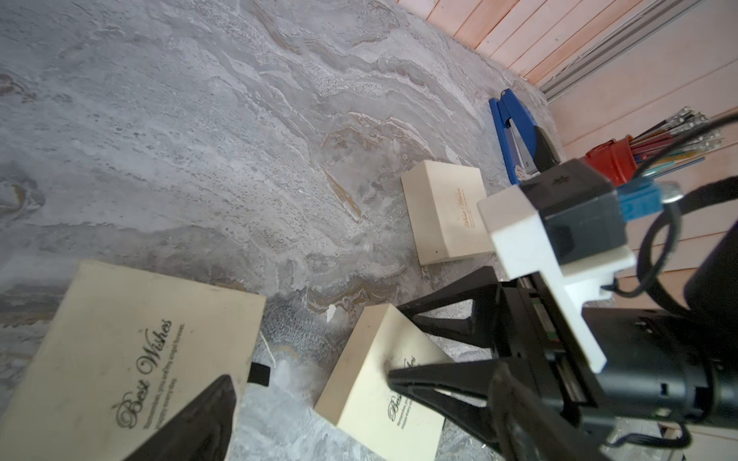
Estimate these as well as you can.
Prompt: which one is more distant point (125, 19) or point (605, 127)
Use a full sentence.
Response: For point (125, 19) versus point (605, 127), the deeper object is point (605, 127).

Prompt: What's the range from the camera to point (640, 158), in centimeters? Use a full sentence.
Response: The distance between the lens and point (640, 158) is 36.7 cm.

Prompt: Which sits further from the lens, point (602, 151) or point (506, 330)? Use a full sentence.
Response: Comparing point (602, 151) and point (506, 330), the more distant object is point (602, 151).

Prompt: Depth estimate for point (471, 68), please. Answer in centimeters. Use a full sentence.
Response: The camera is separated from point (471, 68) by 42.7 cm.

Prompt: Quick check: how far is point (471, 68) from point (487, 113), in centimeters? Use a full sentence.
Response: Going straight from point (471, 68) to point (487, 113) covers 7.8 cm.

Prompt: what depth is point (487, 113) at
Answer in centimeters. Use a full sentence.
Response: Point (487, 113) sits 41.6 cm from the camera.

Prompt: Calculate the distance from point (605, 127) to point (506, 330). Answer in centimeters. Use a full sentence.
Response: Point (605, 127) and point (506, 330) are 65.4 cm apart.

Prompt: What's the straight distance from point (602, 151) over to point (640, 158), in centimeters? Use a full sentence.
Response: Going straight from point (602, 151) to point (640, 158) covers 4.8 cm.

